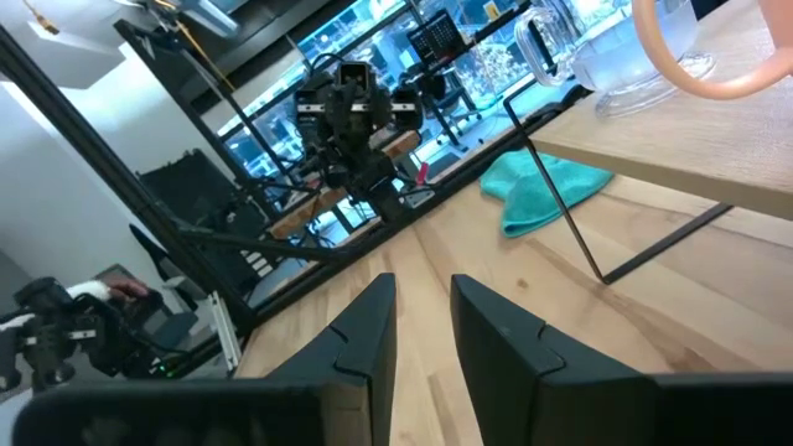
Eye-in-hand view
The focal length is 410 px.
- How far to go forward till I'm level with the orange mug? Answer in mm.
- 44mm from the fingertips.
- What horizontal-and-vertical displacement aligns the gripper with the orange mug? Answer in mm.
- Move 113mm to the right and 57mm up to align with the orange mug.
